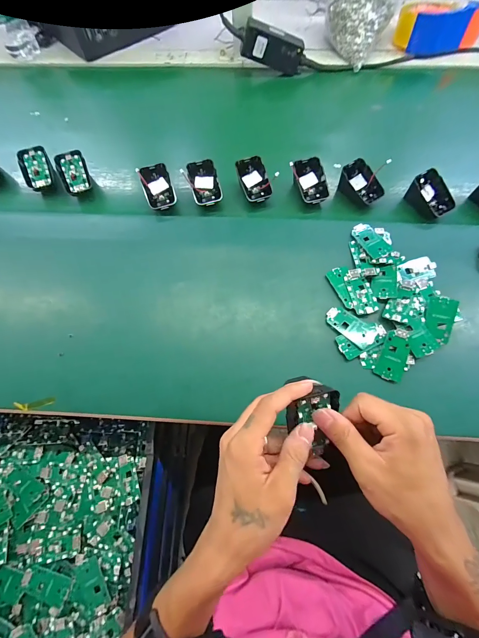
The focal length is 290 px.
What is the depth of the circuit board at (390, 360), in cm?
36.0
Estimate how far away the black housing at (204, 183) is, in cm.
45.4
